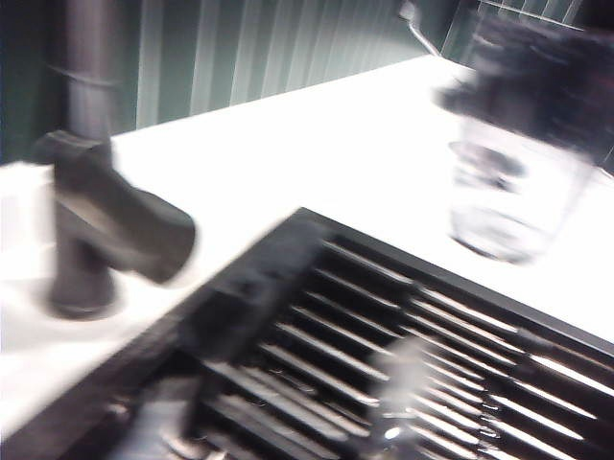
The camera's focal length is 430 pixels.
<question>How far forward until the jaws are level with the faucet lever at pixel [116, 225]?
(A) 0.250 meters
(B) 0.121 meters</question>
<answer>B</answer>
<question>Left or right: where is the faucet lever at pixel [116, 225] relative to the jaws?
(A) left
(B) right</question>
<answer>A</answer>
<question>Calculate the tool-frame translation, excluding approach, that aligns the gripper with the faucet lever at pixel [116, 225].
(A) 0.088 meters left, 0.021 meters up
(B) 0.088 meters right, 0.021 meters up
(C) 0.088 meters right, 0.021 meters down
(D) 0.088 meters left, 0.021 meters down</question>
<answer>D</answer>
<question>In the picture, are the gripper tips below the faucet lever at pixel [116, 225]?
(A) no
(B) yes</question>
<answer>B</answer>
